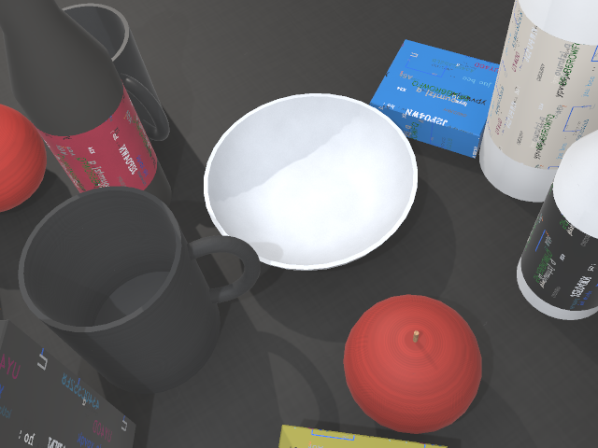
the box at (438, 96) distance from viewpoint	19.3 inches
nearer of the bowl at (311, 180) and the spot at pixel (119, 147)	the spot at pixel (119, 147)
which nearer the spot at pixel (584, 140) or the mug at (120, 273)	the spot at pixel (584, 140)
